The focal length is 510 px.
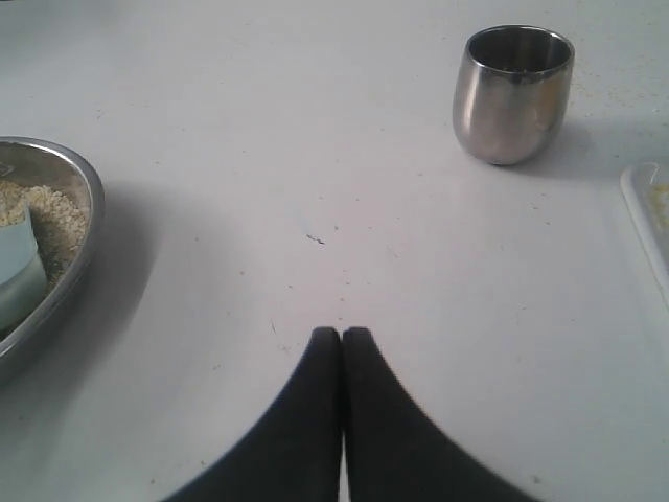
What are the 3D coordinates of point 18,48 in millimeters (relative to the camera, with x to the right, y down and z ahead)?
(-350, -200, 579)

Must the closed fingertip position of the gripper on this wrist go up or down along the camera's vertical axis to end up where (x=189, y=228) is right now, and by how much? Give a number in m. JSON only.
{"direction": "up", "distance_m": 0.031}

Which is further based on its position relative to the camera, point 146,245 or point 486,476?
point 146,245

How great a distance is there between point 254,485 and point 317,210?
0.289m

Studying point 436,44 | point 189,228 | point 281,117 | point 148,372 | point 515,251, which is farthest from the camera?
point 436,44

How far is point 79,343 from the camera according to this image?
0.929 ft

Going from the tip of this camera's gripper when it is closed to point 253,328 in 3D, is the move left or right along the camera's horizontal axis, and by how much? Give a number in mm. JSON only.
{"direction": "left", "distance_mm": 45}

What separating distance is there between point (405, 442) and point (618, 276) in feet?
0.860

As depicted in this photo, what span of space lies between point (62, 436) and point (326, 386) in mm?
214

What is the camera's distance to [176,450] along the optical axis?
0.236m

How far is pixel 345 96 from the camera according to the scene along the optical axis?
455mm

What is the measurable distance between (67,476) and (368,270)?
179 millimetres

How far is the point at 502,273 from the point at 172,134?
28.7cm

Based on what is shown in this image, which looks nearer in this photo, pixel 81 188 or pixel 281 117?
pixel 81 188

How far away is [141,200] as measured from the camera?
0.370m

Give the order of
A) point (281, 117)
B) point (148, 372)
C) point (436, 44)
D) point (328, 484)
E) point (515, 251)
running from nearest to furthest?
1. point (328, 484)
2. point (148, 372)
3. point (515, 251)
4. point (281, 117)
5. point (436, 44)

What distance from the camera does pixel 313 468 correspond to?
0.066 m

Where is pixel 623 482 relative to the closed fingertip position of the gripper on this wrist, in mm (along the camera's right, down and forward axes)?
(117, 72, 92)

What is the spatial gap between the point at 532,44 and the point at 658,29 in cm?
24.1

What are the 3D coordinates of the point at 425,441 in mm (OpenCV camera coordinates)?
(13, 30, 73)

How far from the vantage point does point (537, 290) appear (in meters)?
0.285

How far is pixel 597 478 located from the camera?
21.3 centimetres

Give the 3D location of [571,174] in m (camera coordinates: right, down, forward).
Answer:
(0.163, -0.037, 0.355)

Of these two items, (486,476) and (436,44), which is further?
(436,44)

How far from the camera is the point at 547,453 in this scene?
22.2 cm

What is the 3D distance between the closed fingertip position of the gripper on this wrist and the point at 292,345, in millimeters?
156

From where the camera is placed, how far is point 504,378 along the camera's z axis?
24.9cm
